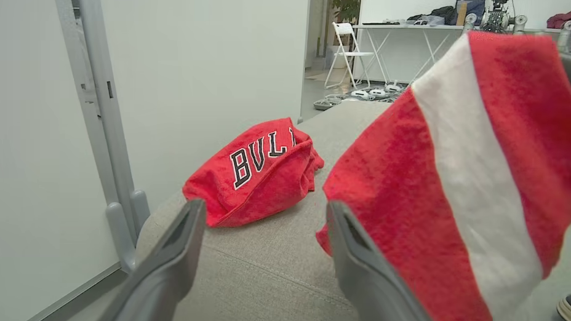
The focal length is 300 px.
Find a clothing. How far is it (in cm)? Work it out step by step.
Location: (463, 179)
Edge pixels: (406, 91), (560, 250)
Apparent size = √((560 − 406)² + (250 − 91)²) = 221 px
True size ≈ 12.2 cm
Distance = focal length × true size / apparent size = 300 × 12.2 / 221 = 16.6 cm
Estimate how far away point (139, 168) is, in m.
0.738
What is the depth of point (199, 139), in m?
0.893
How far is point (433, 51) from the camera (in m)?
3.180
